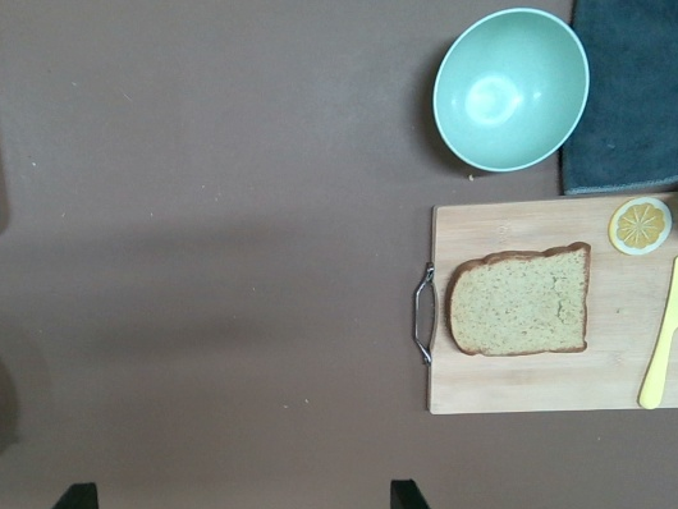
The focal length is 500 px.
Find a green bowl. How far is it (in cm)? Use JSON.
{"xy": [511, 92], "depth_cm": 47.0}
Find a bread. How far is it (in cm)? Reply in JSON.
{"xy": [516, 303], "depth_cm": 50.9}
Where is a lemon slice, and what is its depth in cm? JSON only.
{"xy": [641, 220], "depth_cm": 49.2}
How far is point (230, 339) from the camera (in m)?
0.569
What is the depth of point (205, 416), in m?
0.599
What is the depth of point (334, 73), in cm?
48.4
